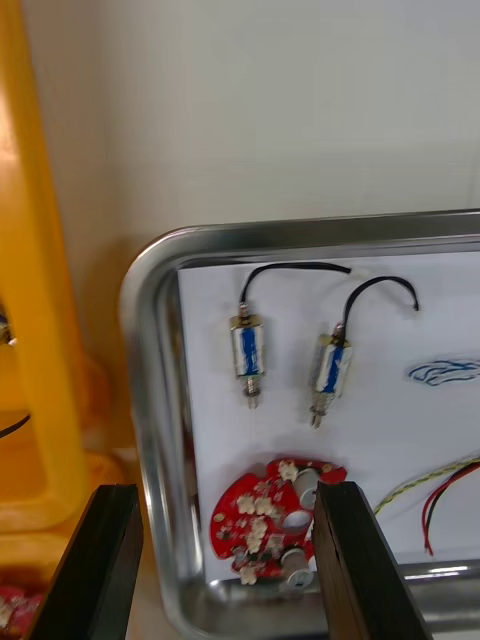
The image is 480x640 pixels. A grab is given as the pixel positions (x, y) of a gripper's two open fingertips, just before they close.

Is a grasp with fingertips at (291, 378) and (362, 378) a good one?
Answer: Yes

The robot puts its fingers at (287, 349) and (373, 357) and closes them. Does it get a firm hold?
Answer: Yes

